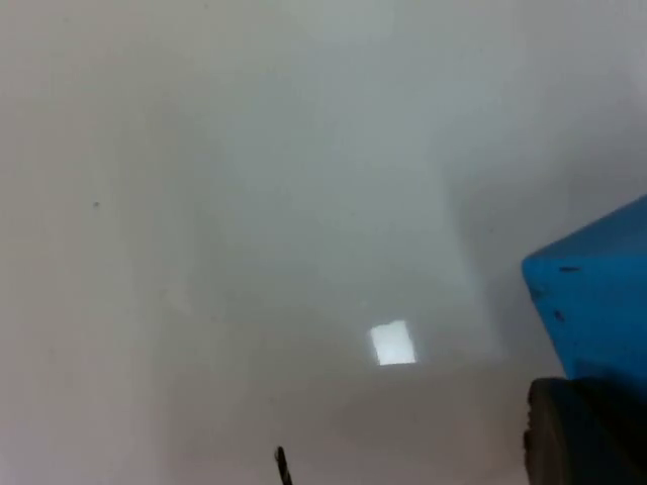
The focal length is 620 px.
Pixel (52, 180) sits 119 mm from the camera.
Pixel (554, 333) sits 128 mm from the camera.
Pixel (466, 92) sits 136 mm from the camera.
